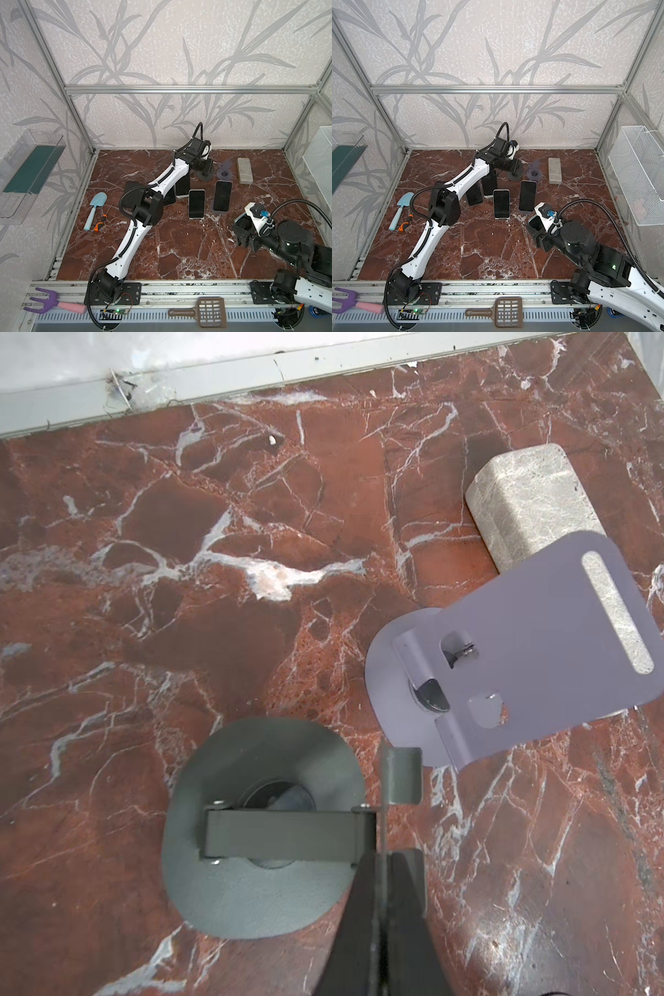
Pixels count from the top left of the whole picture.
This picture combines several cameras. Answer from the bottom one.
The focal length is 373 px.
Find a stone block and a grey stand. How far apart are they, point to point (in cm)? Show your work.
Stone block: pixel (530, 498), depth ≈ 22.4 cm
Grey stand: pixel (225, 882), depth ≈ 14.5 cm
Offset across the image ≈ 22.9 cm
Depth offset = 22.4 - 14.5 = 7.9 cm
Straight-line distance = sqrt(offset across the image^2 + depth offset^2) = sqrt(22.9^2 + 7.9^2) = 24.2 cm
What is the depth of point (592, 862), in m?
0.22
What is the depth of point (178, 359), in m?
0.22
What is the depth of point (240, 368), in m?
0.23
